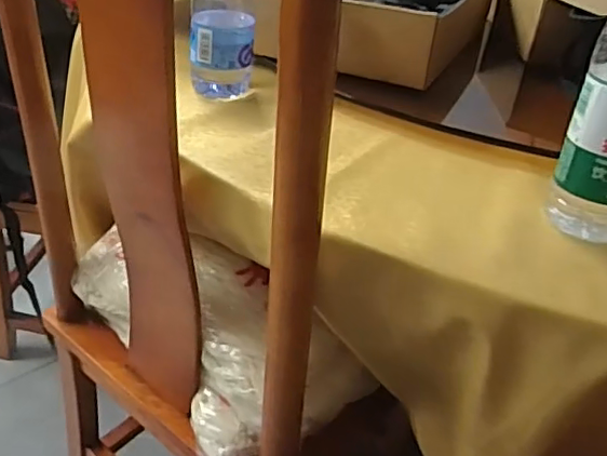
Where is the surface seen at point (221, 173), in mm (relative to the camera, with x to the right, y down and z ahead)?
(-75, -50, 549)

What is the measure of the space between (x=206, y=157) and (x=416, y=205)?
193 millimetres

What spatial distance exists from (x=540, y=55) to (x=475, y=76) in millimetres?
217

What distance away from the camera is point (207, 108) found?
651 mm

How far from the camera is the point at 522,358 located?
0.467 m

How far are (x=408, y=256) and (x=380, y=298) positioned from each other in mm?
44

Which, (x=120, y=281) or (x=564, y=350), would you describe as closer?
(x=564, y=350)

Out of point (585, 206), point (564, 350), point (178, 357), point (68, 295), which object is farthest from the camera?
point (68, 295)

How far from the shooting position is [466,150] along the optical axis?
24.98 inches

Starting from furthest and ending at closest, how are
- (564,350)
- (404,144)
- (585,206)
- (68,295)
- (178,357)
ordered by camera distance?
1. (68,295)
2. (178,357)
3. (404,144)
4. (585,206)
5. (564,350)

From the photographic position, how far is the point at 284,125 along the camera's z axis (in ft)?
1.309

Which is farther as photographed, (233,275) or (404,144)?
(233,275)

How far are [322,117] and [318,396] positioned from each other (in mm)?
387

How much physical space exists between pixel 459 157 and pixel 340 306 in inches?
7.82

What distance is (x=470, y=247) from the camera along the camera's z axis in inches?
19.51

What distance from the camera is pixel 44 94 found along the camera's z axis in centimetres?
62.2

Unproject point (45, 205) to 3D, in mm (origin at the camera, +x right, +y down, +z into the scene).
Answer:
(-309, -26, 703)

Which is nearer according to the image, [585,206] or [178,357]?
[585,206]

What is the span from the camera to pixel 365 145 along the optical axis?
61.6 centimetres

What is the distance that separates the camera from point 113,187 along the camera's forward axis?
0.580m

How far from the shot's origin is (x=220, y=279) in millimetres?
724

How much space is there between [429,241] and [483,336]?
0.257 ft

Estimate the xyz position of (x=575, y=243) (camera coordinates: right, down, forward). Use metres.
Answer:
(0.209, 0.009, 0.517)
